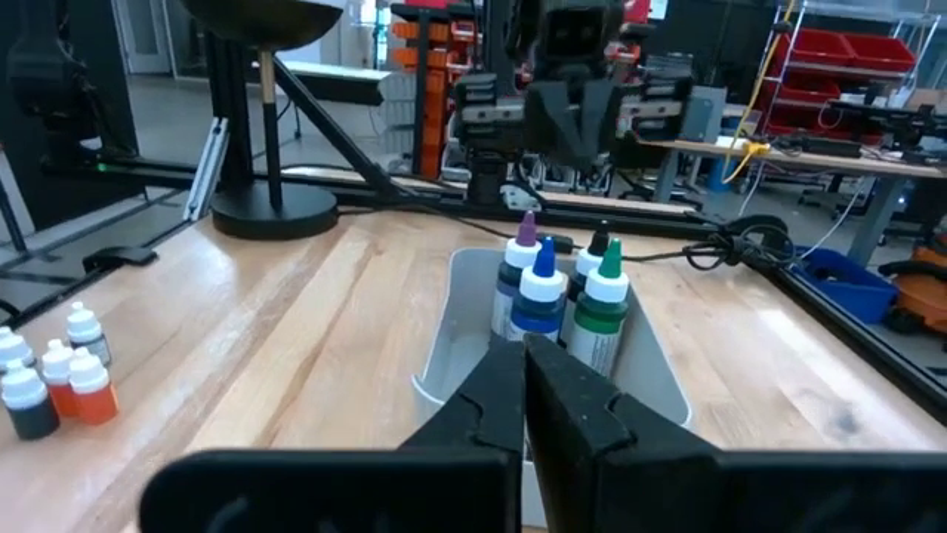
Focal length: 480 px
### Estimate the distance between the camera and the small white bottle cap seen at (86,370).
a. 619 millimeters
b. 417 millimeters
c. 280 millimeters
c

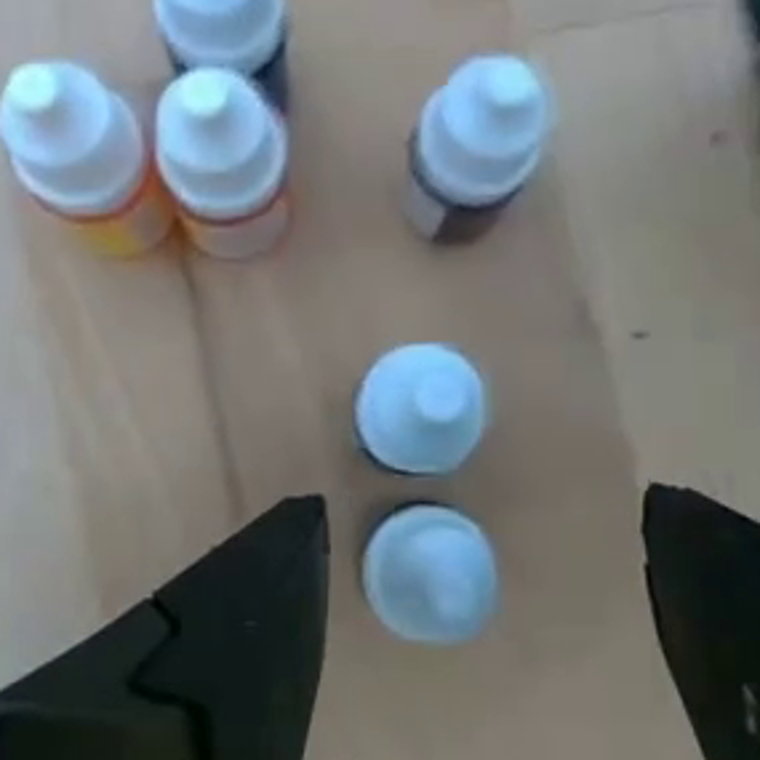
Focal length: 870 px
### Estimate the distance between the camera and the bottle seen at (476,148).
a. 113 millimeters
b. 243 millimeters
a

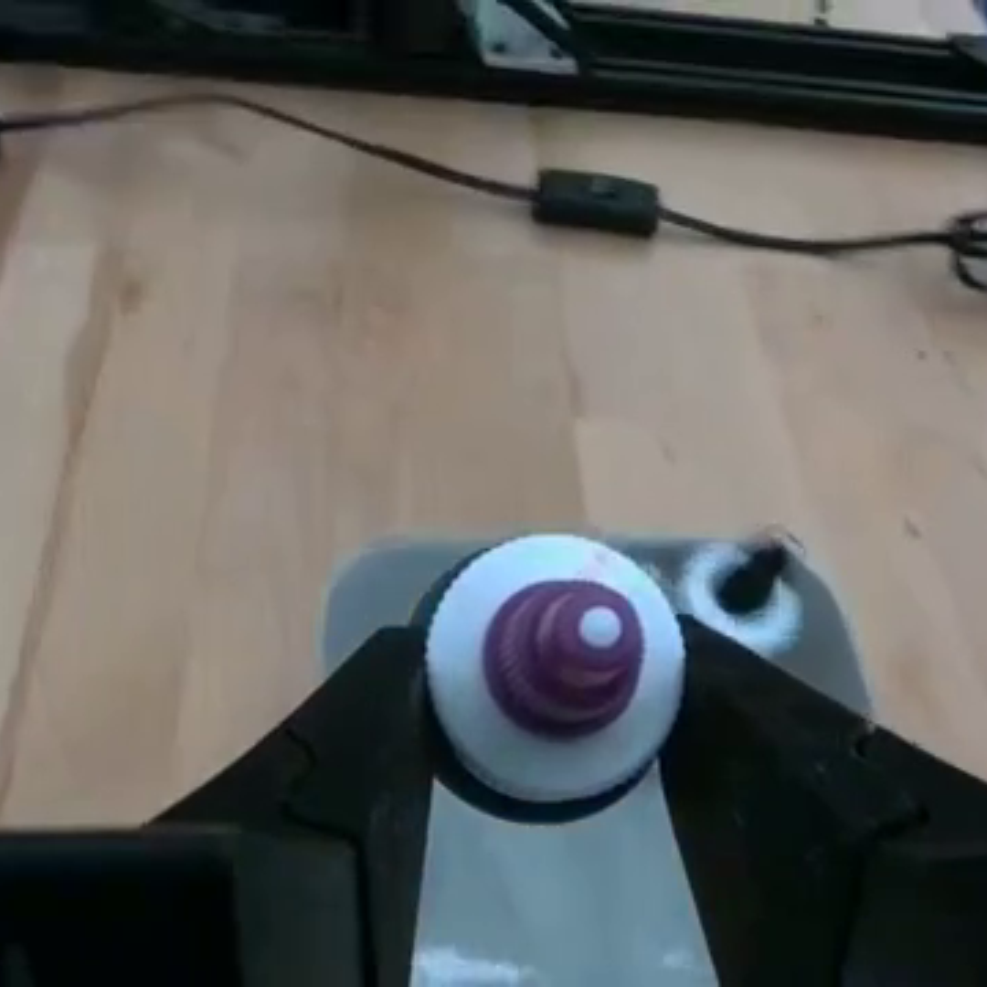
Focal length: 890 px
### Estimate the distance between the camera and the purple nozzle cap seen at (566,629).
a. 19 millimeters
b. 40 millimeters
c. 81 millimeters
c

